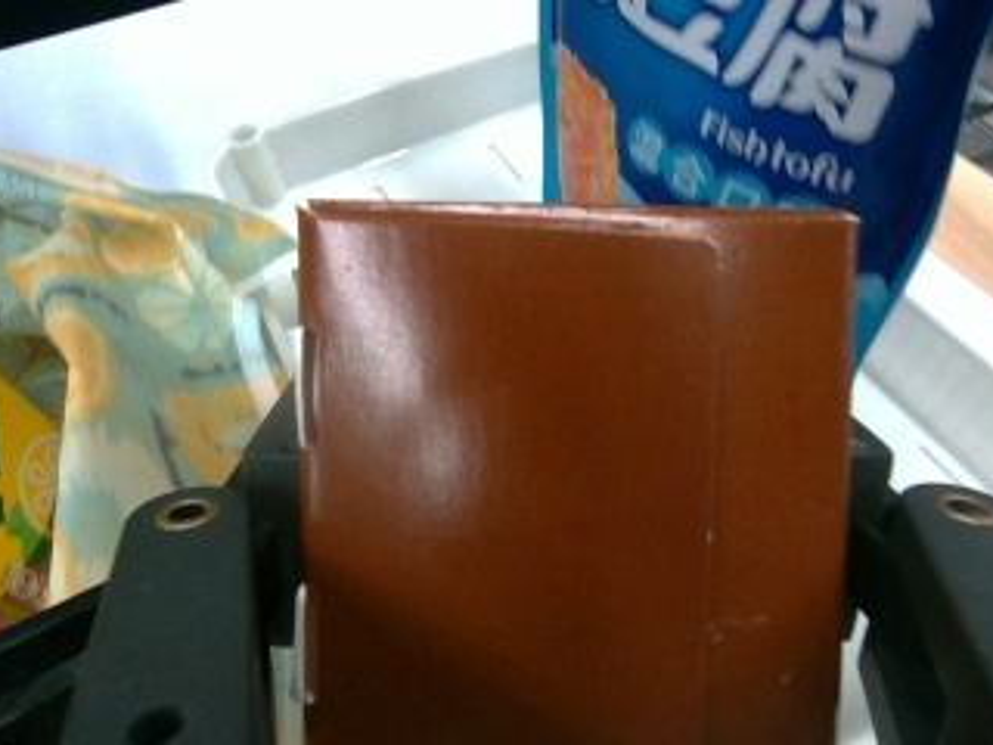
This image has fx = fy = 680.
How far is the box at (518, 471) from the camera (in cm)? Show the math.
Real size ~ 5.7 cm
Endpoints: (305, 471), (845, 471)
Size in the image = 845 - 305 = 540 px
Depth = focal length * real size / size in the image = 680 * 5.7 / 540 = 7.2 cm
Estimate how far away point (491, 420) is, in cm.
7.0
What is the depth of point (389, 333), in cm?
7.0
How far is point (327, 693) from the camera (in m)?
0.074
